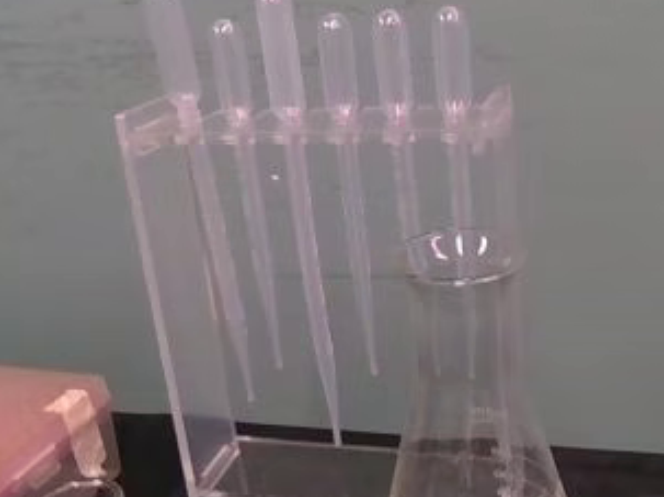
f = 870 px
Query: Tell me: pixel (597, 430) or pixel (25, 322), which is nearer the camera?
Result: Pixel (597, 430)
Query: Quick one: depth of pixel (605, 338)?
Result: 65.6 centimetres
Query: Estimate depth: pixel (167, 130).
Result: 37.1 centimetres
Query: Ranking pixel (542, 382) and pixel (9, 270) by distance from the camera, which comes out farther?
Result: Pixel (9, 270)
